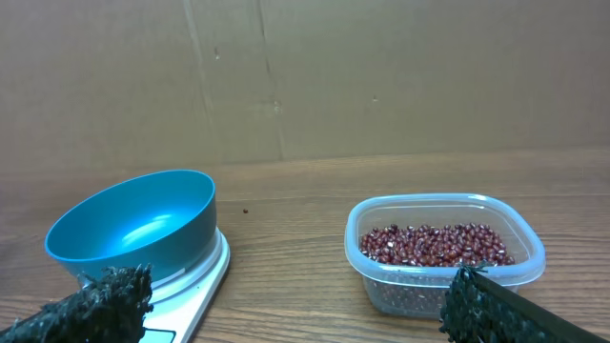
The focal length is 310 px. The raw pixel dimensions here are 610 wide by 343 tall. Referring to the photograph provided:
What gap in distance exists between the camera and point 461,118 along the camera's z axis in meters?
0.559

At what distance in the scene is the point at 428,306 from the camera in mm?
259

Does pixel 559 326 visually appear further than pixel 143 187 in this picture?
No

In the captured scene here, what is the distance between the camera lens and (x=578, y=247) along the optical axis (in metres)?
0.329

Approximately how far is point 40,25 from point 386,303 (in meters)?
0.792

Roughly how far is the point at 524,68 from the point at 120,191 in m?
0.639

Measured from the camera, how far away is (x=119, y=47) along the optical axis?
602mm

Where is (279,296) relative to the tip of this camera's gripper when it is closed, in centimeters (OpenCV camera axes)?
(-2.4, 9.8, 22.9)

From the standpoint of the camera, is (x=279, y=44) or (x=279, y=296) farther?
(x=279, y=44)

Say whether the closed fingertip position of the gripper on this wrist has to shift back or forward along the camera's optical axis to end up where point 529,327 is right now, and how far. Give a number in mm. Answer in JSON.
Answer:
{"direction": "back", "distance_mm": 31}

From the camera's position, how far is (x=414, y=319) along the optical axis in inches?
10.94

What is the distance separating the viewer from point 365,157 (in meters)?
0.609

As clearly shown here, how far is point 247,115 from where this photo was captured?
2.043ft

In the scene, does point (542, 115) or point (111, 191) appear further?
point (542, 115)

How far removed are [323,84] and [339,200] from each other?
22.8 centimetres

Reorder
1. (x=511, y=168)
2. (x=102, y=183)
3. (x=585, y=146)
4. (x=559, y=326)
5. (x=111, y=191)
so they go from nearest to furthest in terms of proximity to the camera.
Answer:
(x=559, y=326)
(x=111, y=191)
(x=511, y=168)
(x=585, y=146)
(x=102, y=183)

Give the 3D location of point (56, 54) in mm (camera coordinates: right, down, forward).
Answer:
(-504, -237, 628)

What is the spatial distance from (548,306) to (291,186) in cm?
37.2

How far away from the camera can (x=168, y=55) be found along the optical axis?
59.6 cm

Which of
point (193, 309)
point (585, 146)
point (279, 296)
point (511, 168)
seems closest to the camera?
point (193, 309)

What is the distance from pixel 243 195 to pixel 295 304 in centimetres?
25.7

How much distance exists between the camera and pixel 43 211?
1.913 feet

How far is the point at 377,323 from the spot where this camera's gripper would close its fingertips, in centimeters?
22.3

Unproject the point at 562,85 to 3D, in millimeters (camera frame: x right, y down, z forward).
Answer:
(433, -141, 509)

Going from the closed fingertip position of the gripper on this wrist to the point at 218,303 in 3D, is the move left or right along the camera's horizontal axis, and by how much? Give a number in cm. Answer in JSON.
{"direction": "left", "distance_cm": 8.8}

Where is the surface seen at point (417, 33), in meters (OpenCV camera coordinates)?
(0.193, -0.228, 0.514)

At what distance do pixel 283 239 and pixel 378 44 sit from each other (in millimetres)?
366
